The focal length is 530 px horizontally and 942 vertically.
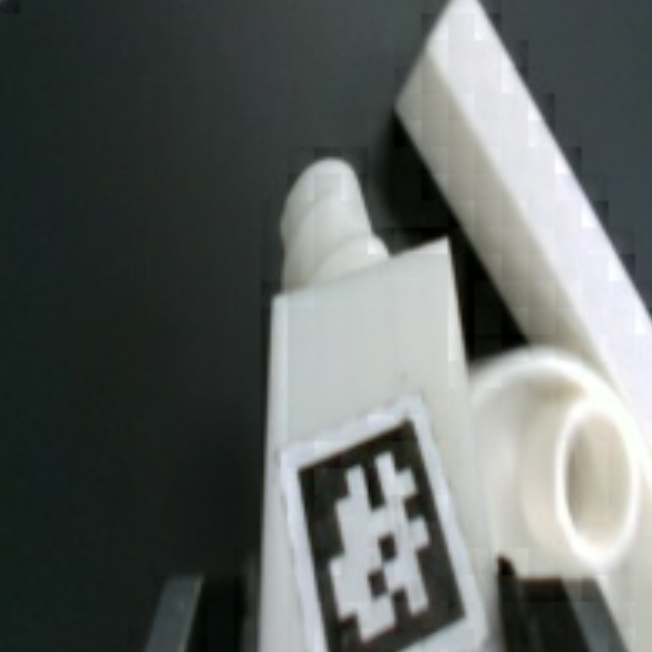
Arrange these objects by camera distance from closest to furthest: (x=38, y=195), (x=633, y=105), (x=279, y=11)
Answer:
1. (x=38, y=195)
2. (x=279, y=11)
3. (x=633, y=105)

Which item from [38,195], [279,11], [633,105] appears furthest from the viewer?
[633,105]

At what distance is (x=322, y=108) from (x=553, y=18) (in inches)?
3.90

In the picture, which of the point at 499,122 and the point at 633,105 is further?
the point at 633,105

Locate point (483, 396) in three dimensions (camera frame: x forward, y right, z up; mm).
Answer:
(163, 49, -12)

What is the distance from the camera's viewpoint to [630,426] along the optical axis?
0.169 m

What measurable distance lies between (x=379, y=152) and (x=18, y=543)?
0.133 metres

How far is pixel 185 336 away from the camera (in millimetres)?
170

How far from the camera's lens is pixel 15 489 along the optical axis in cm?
15.6

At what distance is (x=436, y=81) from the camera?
0.545 feet

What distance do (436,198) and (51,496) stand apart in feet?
0.448

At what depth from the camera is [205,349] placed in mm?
171

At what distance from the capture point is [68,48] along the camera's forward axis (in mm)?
170

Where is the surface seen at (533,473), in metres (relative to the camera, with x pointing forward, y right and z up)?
(0.174, 0.069, -0.028)

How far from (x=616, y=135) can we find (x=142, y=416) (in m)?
0.190

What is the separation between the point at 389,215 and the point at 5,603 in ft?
0.447

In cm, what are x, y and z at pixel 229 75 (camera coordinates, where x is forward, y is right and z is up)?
(18.0, -3.3, 4.8)

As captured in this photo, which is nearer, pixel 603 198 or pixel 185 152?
pixel 185 152

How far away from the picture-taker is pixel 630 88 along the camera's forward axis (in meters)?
0.214

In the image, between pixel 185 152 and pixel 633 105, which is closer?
pixel 185 152

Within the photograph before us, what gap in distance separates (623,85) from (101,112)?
0.652ft

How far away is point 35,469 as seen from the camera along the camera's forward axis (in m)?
0.158

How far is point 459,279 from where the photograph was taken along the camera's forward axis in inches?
7.60
